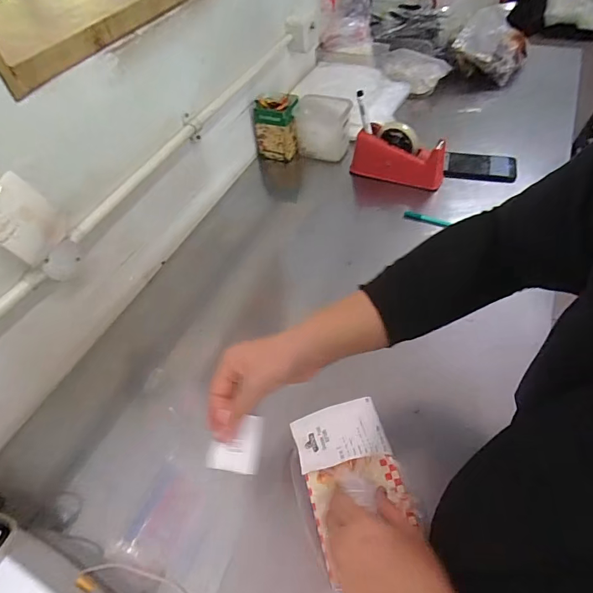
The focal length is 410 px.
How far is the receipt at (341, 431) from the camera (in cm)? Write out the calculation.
Edges: (296, 446), (381, 425)
Actual span ≈ 11.1 cm
Apparent span = √((381 - 296)² + (446 - 425)²) = 88 px
Distance from the camera = focal length × actual span / apparent span = 410 × 11.1 / 88 = 51.7 cm
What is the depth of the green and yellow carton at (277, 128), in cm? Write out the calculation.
Edges: (286, 94), (285, 163)
Actual span ≈ 16.7 cm
Apparent span = √((286 - 285)² + (163 - 94)²) = 69 px
Distance from the camera = focal length × actual span / apparent span = 410 × 16.7 / 69 = 99.2 cm
